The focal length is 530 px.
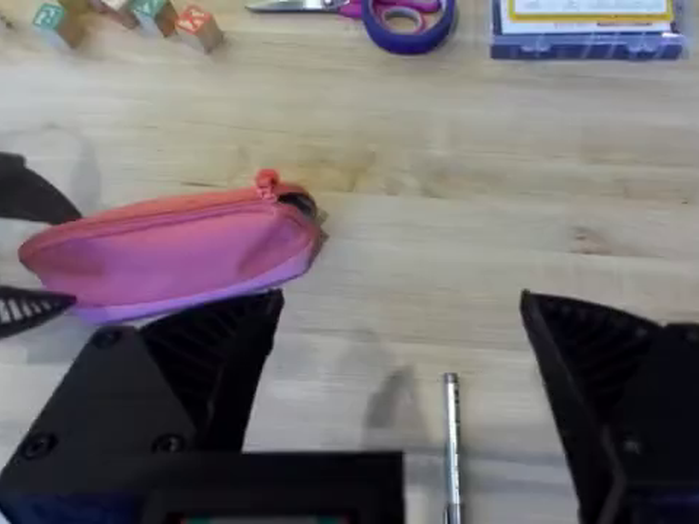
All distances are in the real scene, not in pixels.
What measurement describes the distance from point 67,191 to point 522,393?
1.524ft

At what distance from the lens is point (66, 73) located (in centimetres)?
59.0

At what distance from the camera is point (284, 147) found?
0.53m

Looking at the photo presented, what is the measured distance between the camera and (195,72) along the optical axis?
57.2 centimetres

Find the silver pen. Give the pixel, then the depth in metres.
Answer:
[452, 437], 0.419 metres

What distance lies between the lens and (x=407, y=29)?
1.815ft

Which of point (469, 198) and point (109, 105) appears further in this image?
point (109, 105)

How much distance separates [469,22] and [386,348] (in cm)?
35.5

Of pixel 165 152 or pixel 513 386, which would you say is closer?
pixel 513 386

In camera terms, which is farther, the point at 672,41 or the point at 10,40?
the point at 10,40

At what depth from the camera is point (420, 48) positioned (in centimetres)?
53.6

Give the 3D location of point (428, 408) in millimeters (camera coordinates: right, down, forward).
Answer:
(66, 121, 436)

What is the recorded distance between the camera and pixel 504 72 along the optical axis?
0.53 meters

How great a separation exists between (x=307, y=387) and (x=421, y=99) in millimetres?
299

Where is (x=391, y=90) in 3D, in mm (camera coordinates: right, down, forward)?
(42, -174, 537)

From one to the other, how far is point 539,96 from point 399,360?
29.5 centimetres

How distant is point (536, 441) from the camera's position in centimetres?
41.7

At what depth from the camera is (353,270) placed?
1.578 feet
